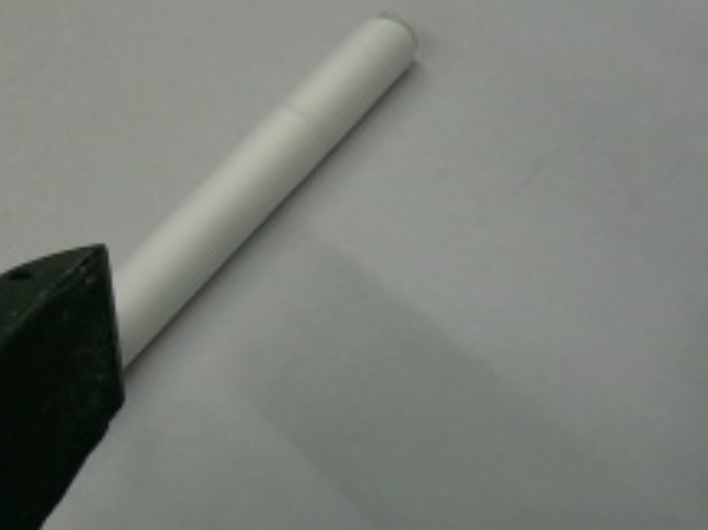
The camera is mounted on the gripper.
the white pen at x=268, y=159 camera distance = 135 millimetres
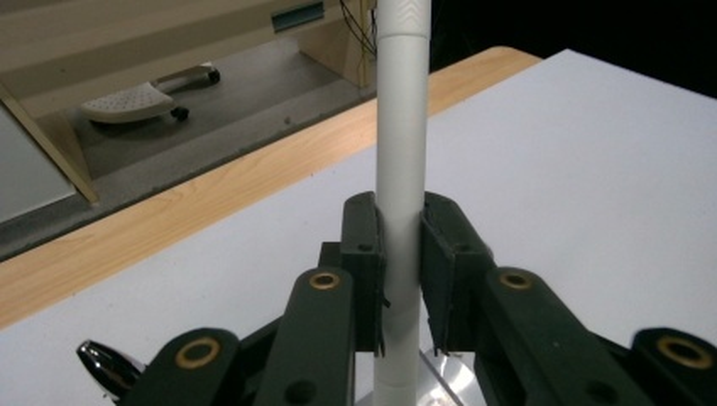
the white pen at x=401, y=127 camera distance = 90 millimetres
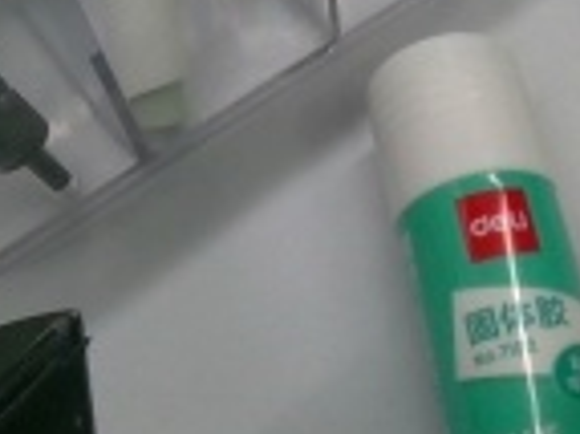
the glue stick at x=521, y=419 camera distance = 110 millimetres
